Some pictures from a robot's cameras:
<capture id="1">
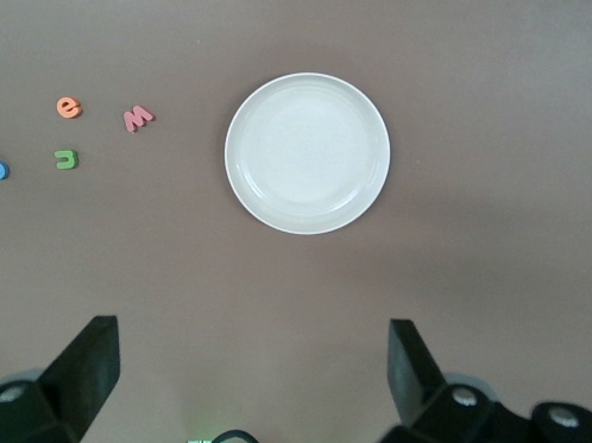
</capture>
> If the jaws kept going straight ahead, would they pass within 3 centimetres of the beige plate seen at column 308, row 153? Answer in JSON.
{"value": false}
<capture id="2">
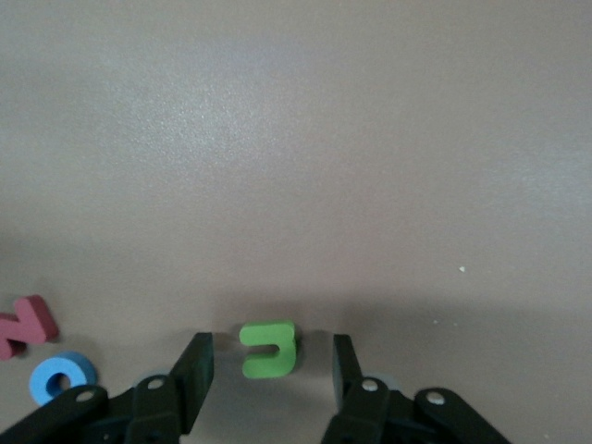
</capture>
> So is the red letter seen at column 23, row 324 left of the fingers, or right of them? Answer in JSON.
{"value": "left"}
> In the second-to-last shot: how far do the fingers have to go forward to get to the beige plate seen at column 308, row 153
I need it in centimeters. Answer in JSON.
{"value_cm": 41.4}
